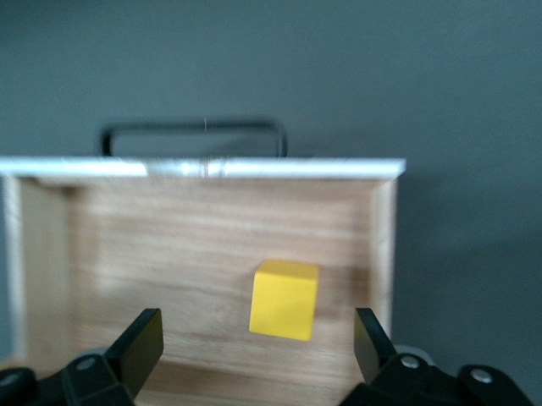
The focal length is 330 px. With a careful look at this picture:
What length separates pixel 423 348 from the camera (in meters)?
0.409

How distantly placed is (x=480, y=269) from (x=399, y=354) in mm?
341

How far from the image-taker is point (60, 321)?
0.343 m

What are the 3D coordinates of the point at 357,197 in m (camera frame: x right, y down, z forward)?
(0.082, -0.007, 0.319)

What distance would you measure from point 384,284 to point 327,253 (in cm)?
6.8

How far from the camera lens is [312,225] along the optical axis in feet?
1.082

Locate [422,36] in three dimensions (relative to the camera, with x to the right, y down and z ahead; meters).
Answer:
(0.161, -0.181, 0.351)

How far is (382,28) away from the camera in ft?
1.165

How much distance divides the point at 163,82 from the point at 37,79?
0.173 meters

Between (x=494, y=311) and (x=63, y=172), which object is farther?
(x=494, y=311)

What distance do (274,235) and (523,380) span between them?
1.181 feet

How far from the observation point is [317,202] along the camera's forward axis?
1.068 feet

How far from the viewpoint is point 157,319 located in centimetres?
14.8

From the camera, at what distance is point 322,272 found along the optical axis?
33.4cm

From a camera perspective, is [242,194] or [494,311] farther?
[494,311]

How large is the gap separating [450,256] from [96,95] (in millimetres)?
480

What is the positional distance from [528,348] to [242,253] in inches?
14.26

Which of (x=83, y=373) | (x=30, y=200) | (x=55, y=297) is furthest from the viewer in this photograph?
(x=55, y=297)

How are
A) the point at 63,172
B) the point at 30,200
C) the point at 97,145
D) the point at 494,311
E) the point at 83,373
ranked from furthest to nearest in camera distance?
1. the point at 97,145
2. the point at 494,311
3. the point at 30,200
4. the point at 63,172
5. the point at 83,373

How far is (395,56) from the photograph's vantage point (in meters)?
0.358

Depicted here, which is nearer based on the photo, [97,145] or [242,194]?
[242,194]

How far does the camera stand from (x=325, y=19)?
0.362 metres

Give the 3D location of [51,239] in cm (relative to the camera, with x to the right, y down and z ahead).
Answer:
(-22.3, 3.6, 32.6)
